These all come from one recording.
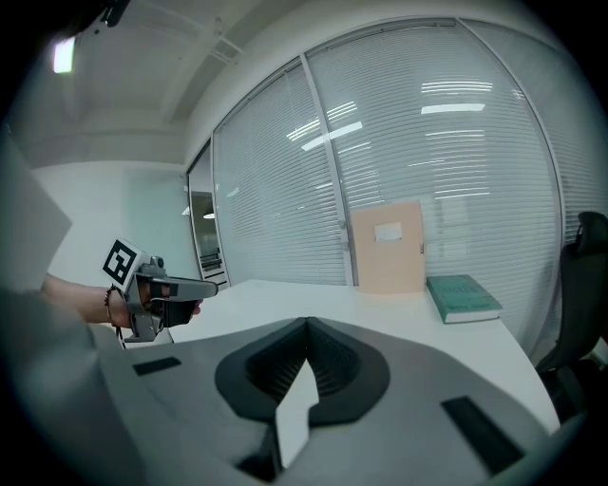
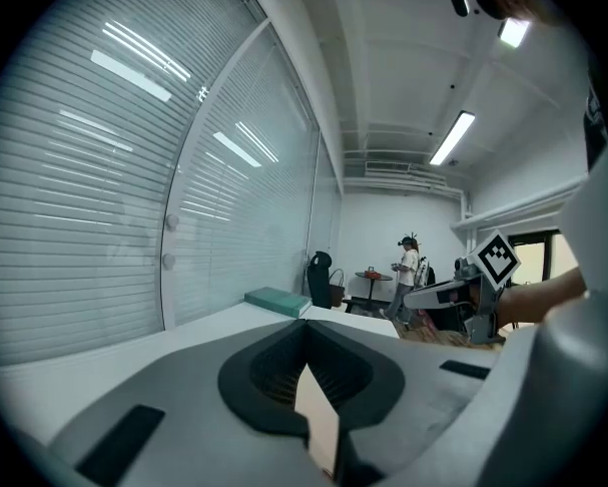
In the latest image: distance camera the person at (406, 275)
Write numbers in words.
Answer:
two hundred twenty-seven centimetres
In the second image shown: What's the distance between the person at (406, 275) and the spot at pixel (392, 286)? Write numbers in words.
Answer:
one hundred centimetres
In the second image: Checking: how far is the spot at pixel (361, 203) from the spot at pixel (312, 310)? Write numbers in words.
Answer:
three hundred fifty centimetres
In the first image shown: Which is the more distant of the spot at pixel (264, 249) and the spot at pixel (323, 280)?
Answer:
the spot at pixel (264, 249)
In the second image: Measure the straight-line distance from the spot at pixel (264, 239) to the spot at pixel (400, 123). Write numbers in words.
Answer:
three hundred ten centimetres
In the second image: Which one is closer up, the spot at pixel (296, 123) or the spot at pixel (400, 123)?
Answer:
the spot at pixel (296, 123)
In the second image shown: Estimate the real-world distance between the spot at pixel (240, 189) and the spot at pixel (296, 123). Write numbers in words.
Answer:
seventy-seven centimetres
